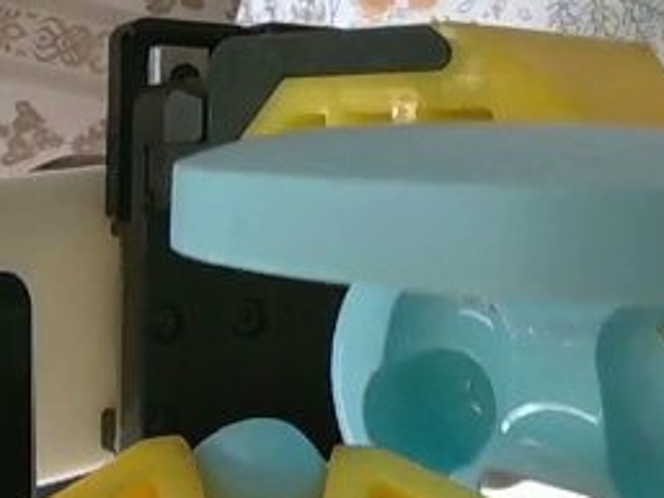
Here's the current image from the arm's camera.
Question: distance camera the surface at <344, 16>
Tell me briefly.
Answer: Approximately 21.7 inches.

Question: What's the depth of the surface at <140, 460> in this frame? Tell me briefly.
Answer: Estimated at 3.5 inches.

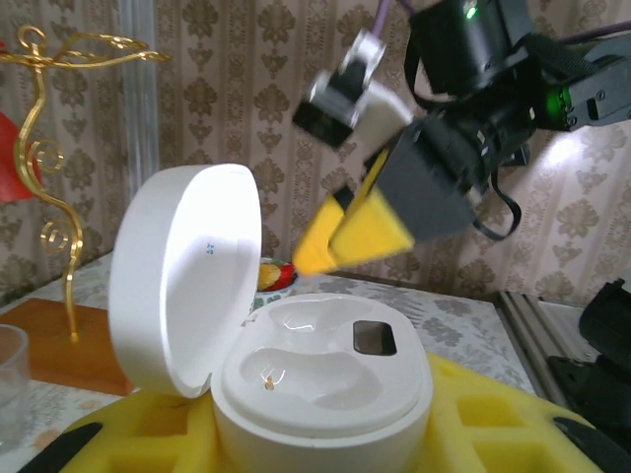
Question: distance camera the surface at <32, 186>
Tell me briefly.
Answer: Approximately 14.6 inches.

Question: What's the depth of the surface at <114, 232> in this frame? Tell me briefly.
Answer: Estimated at 29.6 inches.

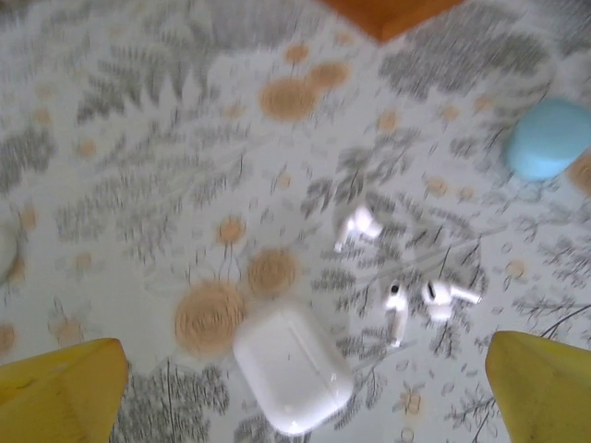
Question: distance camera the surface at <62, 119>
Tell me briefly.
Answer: Approximately 10.9 inches.

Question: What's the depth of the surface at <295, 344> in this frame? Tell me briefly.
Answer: Estimated at 6.6 inches.

